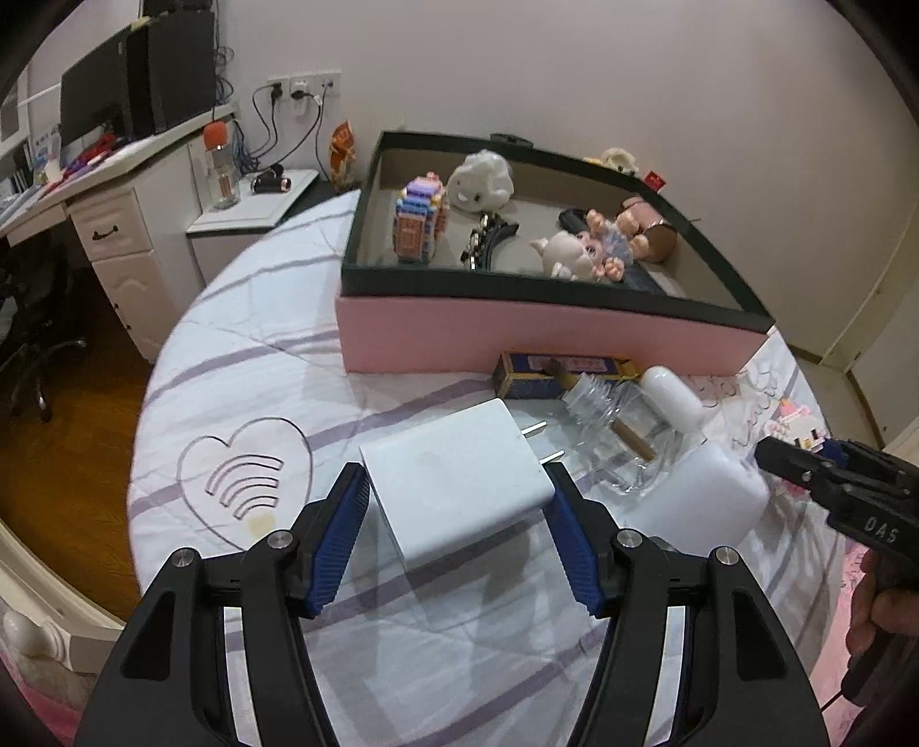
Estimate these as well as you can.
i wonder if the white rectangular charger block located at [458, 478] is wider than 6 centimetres no
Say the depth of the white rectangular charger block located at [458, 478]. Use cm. 10.0
